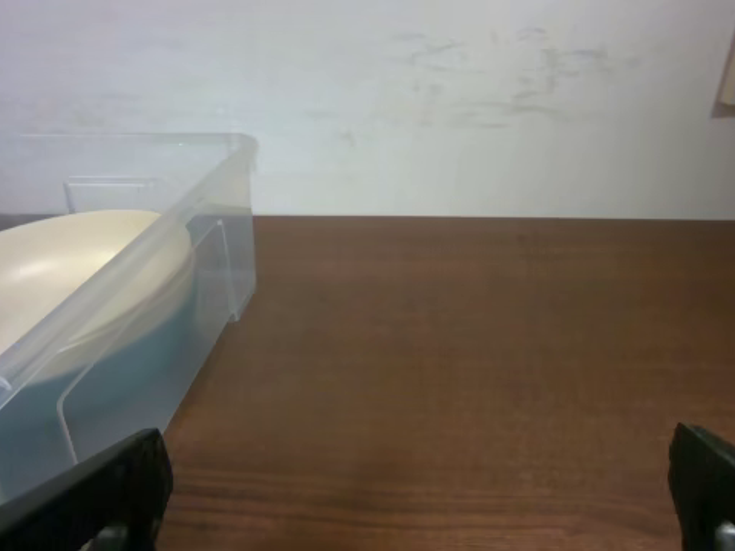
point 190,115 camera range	0.596 m.
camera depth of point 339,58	0.548 m.
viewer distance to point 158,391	0.323 m.
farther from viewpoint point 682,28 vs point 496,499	Point 682,28.
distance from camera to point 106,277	0.245 m.
